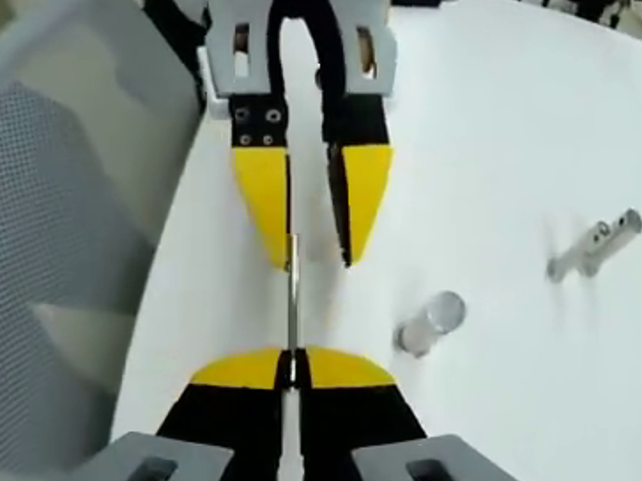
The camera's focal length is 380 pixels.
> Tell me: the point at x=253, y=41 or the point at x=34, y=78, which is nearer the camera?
the point at x=253, y=41
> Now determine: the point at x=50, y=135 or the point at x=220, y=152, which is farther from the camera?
the point at x=220, y=152
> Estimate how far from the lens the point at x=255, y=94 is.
~5.3 inches
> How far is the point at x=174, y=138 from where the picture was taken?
~11.4 inches
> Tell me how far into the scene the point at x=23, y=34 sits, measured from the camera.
~6.1 inches
